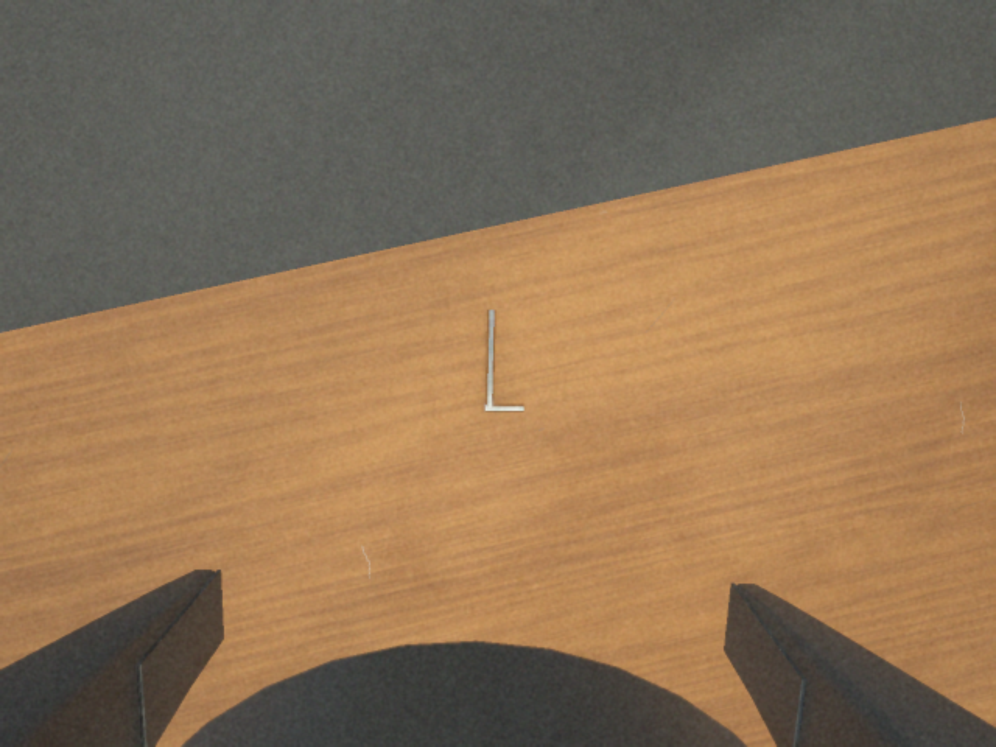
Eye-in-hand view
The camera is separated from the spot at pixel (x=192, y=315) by 27.1 cm.
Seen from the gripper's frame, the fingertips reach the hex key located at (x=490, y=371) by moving 0.4 cm right, 2.4 cm up and 15.2 cm forward.
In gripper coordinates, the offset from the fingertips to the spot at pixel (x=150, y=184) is 13.2 cm left, 10.1 cm up and 14.6 cm forward.
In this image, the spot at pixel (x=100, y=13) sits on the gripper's left.
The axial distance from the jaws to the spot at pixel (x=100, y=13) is 14.5 cm.
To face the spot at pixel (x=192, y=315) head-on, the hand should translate 12.0 cm left and 4.9 cm up.
